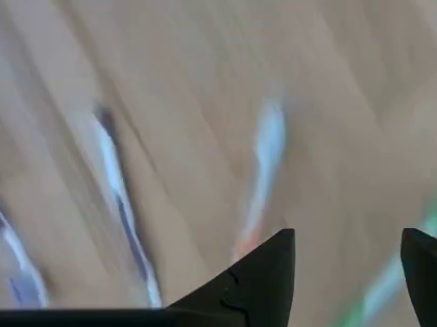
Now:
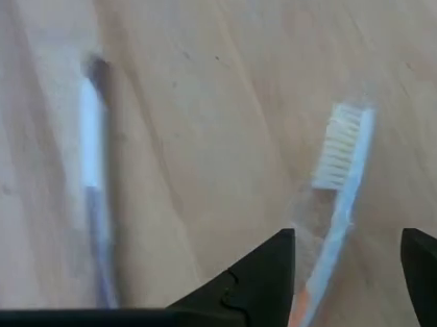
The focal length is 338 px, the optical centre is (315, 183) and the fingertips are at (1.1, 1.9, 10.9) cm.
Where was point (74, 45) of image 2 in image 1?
[83, 96]
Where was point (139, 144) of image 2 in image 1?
[141, 166]
